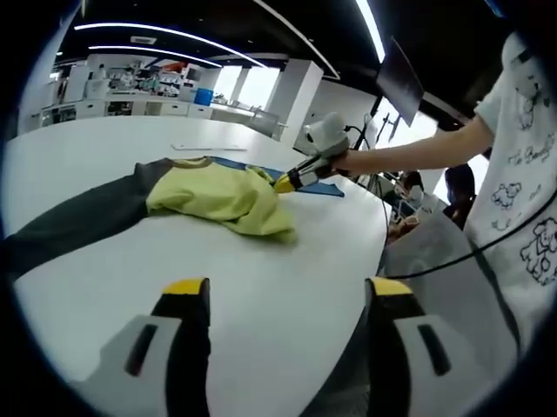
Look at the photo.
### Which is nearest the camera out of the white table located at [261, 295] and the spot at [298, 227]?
white table located at [261, 295]

